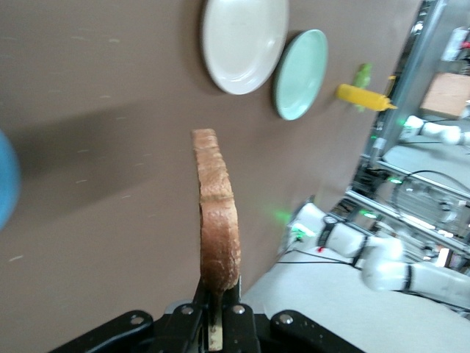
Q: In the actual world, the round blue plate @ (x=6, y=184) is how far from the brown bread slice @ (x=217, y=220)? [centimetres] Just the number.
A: 26.7
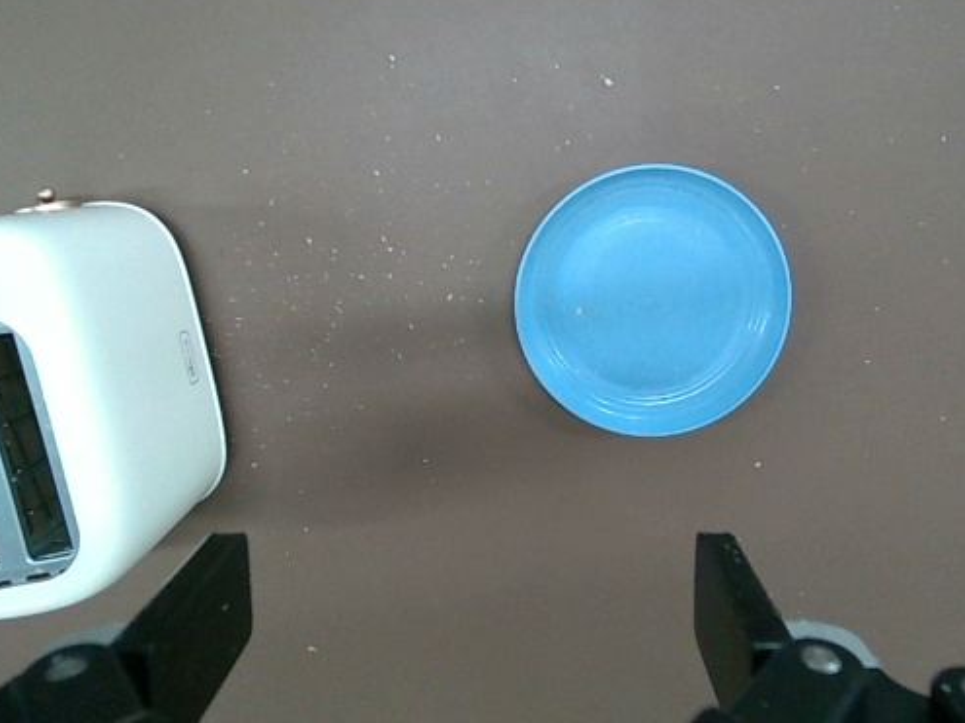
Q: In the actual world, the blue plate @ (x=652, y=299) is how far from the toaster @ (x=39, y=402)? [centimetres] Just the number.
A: 38.7
